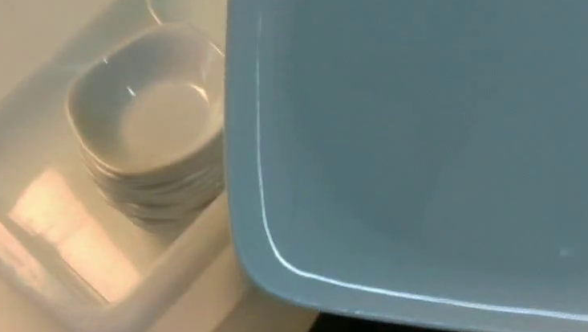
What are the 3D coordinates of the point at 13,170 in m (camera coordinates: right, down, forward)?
(-0.260, 0.003, 0.662)

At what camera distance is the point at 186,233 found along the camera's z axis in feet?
1.409

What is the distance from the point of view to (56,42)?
740 mm

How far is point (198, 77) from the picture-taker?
0.555 metres

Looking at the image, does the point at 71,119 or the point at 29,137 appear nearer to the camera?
the point at 71,119

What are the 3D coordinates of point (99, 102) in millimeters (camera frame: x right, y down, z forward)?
(-150, -49, 557)

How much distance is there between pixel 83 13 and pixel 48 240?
0.855 ft

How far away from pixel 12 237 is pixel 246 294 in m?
0.184

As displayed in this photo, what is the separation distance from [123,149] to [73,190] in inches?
5.05

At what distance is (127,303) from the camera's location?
0.410 m

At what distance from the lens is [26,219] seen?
0.628 metres

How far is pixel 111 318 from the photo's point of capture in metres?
0.407

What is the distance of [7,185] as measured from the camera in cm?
65.3

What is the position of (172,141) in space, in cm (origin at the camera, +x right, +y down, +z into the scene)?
(-9.0, -1.8, 53.3)

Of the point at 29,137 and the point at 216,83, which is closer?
the point at 216,83

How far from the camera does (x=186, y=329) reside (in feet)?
1.789

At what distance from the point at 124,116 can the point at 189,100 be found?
52 millimetres

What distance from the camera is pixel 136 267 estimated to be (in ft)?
1.903

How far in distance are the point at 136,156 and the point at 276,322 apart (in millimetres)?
160
